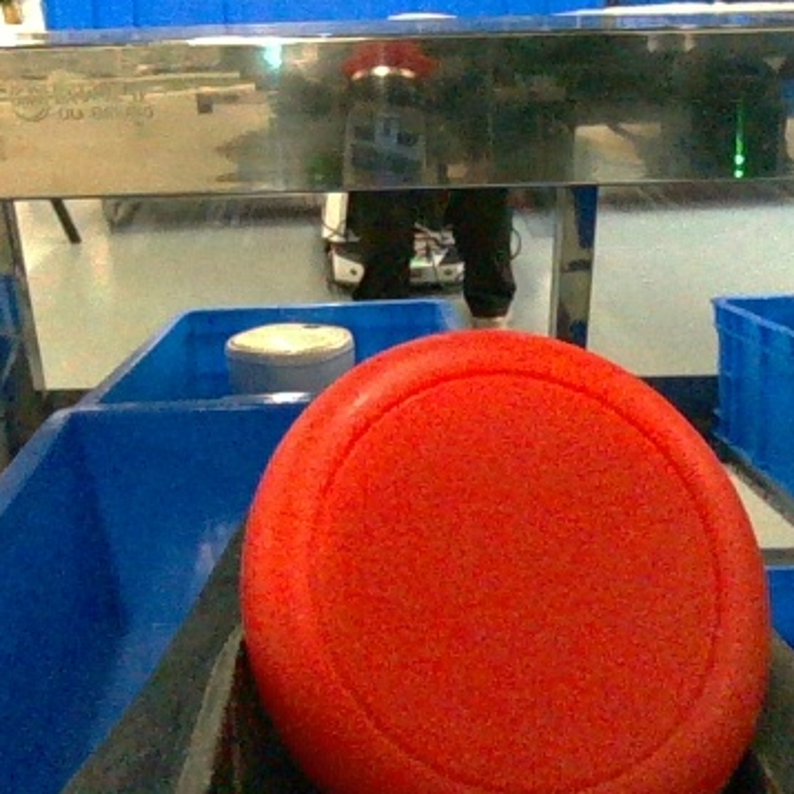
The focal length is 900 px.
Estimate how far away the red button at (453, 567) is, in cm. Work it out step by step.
True span: about 3.9 cm
Endpoints: (242, 567), (764, 567)
Apparent span = 764 - 242 = 522 px
Distance = focal length * true span / apparent span = 900 * 3.9 / 522 = 6.7 cm
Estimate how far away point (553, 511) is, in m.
0.065
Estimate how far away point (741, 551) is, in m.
0.066
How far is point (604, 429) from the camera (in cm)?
6.7
